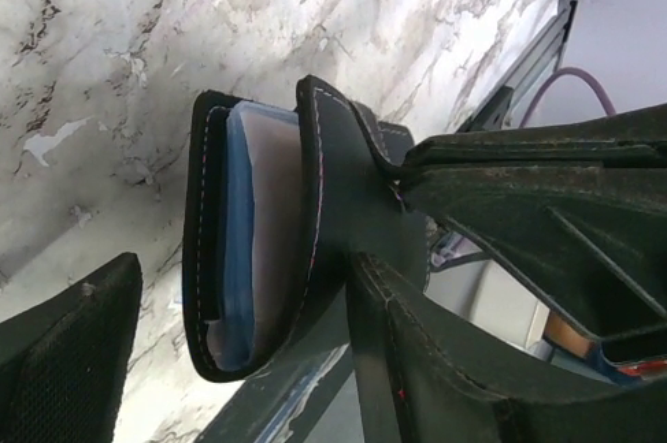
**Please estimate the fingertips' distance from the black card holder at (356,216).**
The black card holder at (356,216) is located 0.031 metres from the end effector's fingertips.

